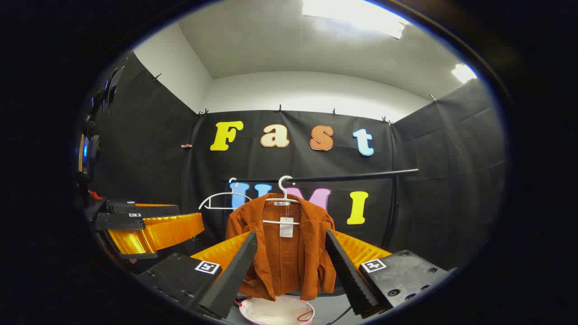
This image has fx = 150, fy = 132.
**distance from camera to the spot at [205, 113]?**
120.8 centimeters

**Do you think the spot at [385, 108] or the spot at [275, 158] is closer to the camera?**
the spot at [275, 158]

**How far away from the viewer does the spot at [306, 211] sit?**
49.2 centimeters

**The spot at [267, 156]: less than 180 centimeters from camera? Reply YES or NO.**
YES

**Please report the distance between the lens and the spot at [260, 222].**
45.5 centimeters

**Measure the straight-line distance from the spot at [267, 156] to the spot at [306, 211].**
72.0 centimeters

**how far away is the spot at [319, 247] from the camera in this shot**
44.8 centimeters

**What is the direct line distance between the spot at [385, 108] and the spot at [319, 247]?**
234.4 centimeters

